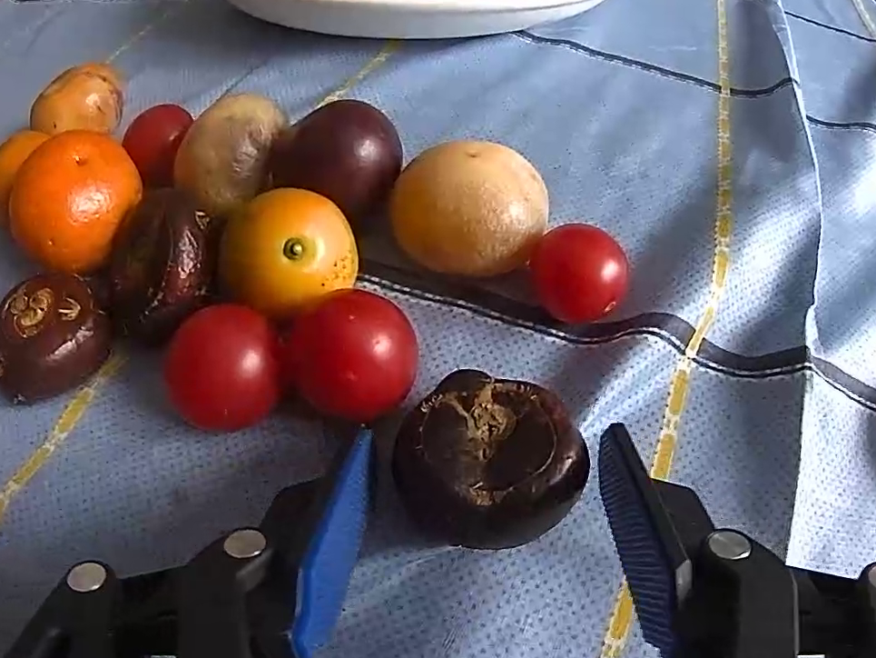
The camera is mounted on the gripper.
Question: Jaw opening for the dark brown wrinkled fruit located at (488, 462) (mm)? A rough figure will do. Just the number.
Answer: 41

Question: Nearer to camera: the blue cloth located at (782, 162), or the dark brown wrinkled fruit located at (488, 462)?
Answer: dark brown wrinkled fruit

